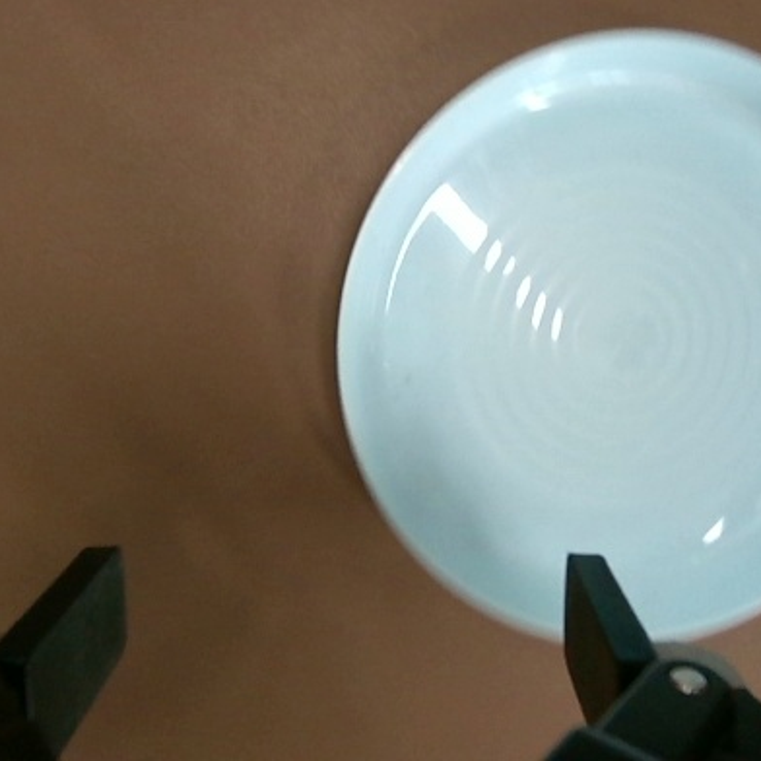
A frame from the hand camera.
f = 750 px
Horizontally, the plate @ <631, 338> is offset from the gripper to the right.
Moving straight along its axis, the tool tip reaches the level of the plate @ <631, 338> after 7.9 cm.
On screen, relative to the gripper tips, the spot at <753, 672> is lower.
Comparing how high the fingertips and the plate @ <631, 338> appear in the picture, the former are lower.
